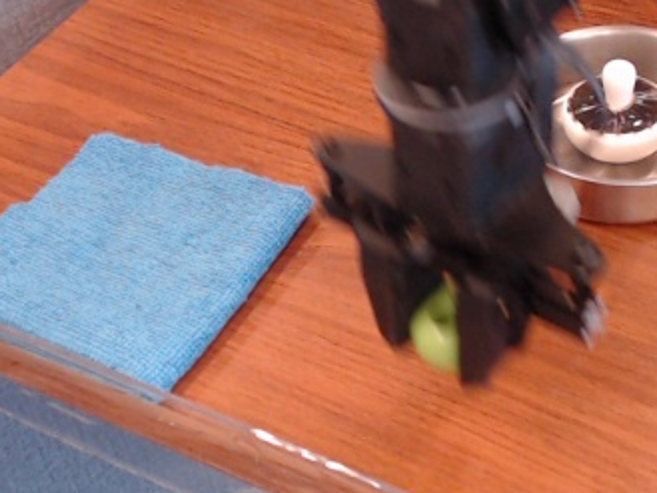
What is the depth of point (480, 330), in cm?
36.3
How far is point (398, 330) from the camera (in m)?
0.393
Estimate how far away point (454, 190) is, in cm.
33.8
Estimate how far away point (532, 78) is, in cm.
34.0
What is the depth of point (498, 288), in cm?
35.2
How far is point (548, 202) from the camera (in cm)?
35.8
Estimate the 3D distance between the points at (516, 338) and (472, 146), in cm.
9.0
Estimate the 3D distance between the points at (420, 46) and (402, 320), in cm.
11.1
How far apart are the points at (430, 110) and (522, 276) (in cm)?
6.4
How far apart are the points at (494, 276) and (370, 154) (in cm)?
5.7
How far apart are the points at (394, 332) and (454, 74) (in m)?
0.112
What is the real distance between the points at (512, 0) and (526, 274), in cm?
9.2
